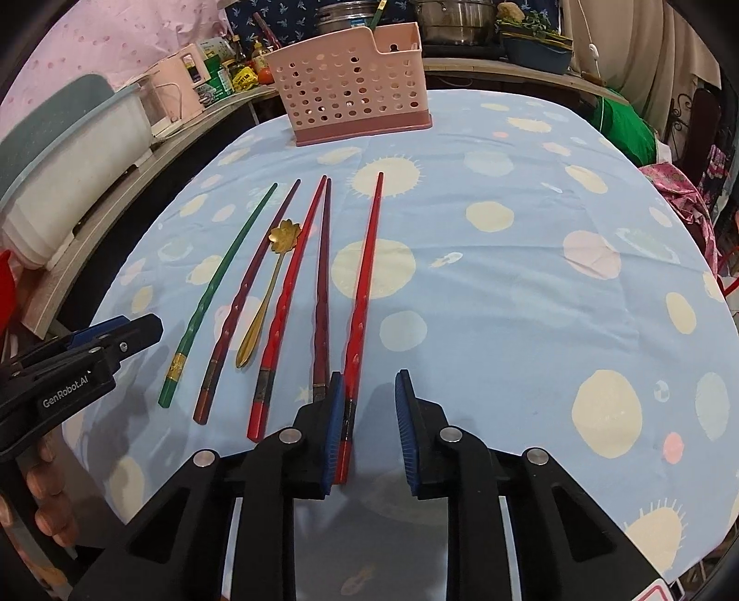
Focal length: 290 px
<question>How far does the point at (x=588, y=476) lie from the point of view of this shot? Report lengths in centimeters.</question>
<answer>8.5 cm.</answer>
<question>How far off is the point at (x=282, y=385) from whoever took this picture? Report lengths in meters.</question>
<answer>0.143 m.</answer>
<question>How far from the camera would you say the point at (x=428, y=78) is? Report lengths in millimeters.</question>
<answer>586 mm.</answer>
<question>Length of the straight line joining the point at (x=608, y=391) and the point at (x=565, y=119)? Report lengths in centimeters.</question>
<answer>43.7 cm.</answer>
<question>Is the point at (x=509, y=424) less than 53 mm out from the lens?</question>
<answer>Nope.</answer>
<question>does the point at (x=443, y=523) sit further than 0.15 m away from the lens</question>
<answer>Nope.</answer>
